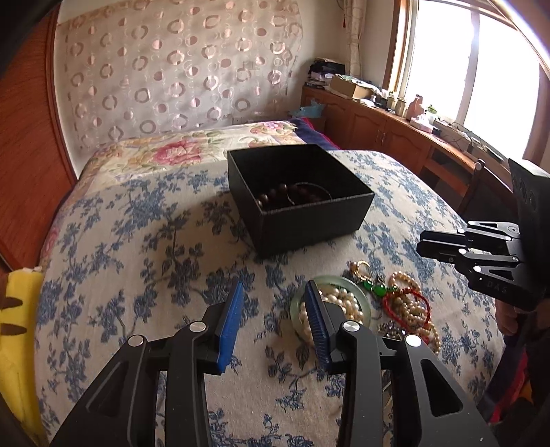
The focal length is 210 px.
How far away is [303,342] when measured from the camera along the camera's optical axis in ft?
0.49

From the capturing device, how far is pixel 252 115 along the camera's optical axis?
1.89m

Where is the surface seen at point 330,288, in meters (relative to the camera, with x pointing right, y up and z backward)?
(0.051, -0.050, -0.186)

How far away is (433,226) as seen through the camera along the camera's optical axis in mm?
272

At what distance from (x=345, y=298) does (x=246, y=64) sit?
213.0cm

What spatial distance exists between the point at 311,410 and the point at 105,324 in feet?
0.61

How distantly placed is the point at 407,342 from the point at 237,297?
0.08 meters

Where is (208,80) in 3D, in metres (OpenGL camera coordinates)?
(-0.606, 1.396, -1.484)

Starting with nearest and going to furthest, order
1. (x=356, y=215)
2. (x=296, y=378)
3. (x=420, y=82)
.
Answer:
(x=296, y=378)
(x=356, y=215)
(x=420, y=82)

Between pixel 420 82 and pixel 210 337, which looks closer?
pixel 210 337

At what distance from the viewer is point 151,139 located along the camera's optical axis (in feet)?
3.53

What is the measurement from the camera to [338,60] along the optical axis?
1585mm

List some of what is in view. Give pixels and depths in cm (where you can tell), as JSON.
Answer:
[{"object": "pale green glass dish", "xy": [361, 303]}, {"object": "red cord bracelet", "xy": [413, 303]}, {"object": "open square black cardboard box", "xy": [309, 224], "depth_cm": 19.3}, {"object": "blue-flowered white bedspread", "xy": [138, 258], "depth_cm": 18.8}]

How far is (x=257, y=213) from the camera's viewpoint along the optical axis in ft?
0.57

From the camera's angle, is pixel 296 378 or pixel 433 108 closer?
pixel 296 378

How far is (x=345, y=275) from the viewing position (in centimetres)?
19.7

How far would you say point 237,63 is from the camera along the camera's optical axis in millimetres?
1461

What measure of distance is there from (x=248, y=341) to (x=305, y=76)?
2.42 m
